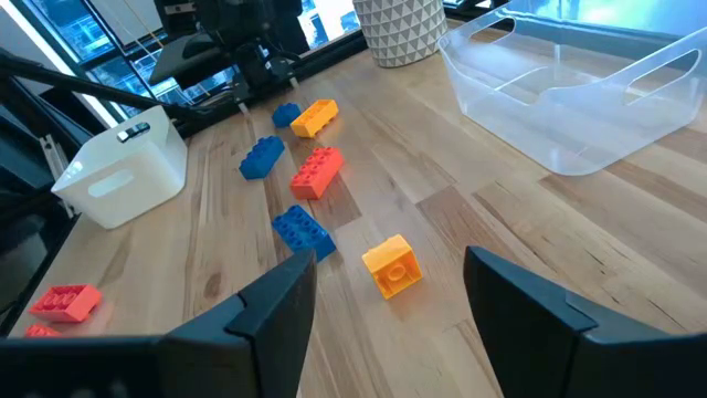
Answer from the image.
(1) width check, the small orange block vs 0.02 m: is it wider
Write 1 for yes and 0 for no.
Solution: 1
